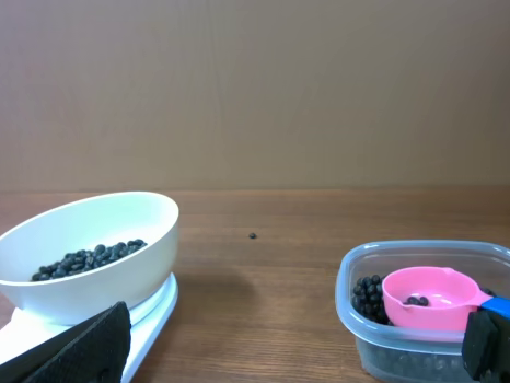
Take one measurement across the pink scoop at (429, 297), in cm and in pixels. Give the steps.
Real size ≈ 7.6 cm
Edges: (383, 296), (485, 300)
Apparent size = √((485 − 383)² + (300 − 296)²) = 102 px
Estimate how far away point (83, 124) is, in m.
0.64
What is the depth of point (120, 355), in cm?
8.9
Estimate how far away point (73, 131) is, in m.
0.65
